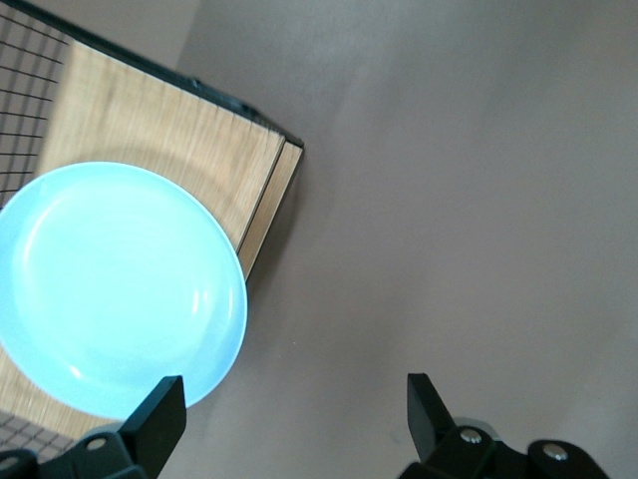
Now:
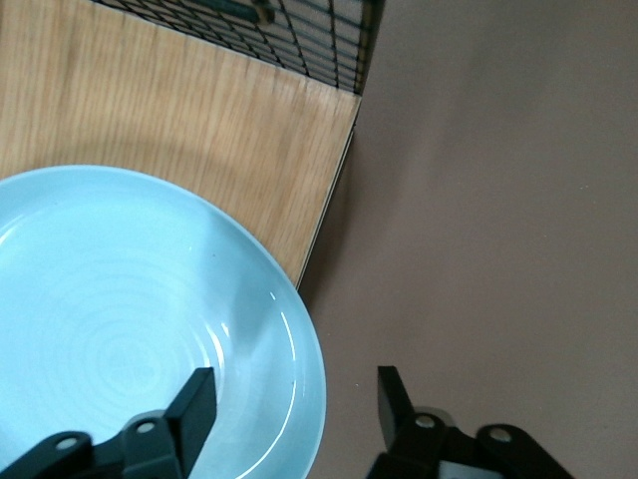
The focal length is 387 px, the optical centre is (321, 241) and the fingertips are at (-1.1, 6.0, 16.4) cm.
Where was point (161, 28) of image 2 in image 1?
[167, 84]
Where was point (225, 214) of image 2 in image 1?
[195, 198]
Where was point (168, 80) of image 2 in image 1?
[168, 115]
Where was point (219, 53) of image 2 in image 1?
[200, 103]
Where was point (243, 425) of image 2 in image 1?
[199, 338]
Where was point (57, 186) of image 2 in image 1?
[92, 173]
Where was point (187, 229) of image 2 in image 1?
[171, 205]
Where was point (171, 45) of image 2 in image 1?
[172, 95]
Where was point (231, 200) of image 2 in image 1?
[201, 190]
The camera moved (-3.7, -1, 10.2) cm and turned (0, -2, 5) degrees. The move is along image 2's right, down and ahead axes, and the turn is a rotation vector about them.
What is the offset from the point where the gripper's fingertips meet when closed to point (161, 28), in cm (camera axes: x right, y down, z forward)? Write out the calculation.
Same point in image 1: (167, 84)
Lens distortion: small
Corrected for the turn = (167, 84) rotated by (0, 2, -5) degrees = (170, 99)
Parallax in y = 99 - 28 = 71 px
Pixels from centre = 99 - 241 = -142 px
Depth = (focal length × move down - pixels from centre × move ahead) / parallax = (387 × (-1) - (-142) × 10.2) / 71 = (-387 - (-1448.4)) / 71 = 1061.4 / 71 = 14.9 cm
Right of the camera = (x - centre x) × depth / focal length = (161 - 321) × 14.9 / 387 = -6.2 cm
Down from the camera = (y - centre y) × depth / focal length = (28 - 241) × 14.9 / 387 = -8.2 cm
Offset = (right, down, depth) - fingertips = (-6.2, -8.2, 14.9) - (-1.1, 6.0, 16.4) = (-5.1, -14.2, -1.5) cm
Would the fingertips close on that exact spot? no
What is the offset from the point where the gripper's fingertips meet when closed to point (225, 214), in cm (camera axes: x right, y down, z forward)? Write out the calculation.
Same point in image 1: (195, 198)
Lens distortion: small
Corrected for the turn = (195, 198) rotated by (0, 2, -5) degrees = (207, 209)
Parallax in x = 207 - 225 = -18 px
Pixels from centre = 207 - 321 = -114 px
Depth = (focal length × move right - pixels from centre × move ahead) / parallax = (387 × (-3.7) - (-114) × 10.2) / (-18) = (-1431.9 - (-1162.8)) / (-18) = -269.1 / (-18) = 15.0 cm
Right of the camera = (x - centre x) × depth / focal length = (225 - 321) × 15.0 / 387 = -3.7 cm
Down from the camera = (y - centre y) × depth / focal length = (214 - 241) × 15.0 / 387 = -1.0 cm
Offset = (right, down, depth) - fingertips = (-3.7, -1.0, 15.0) - (-1.1, 6.0, 16.4) = (-2.6, -7.0, -1.4) cm
Would the fingertips close on that exact spot? no
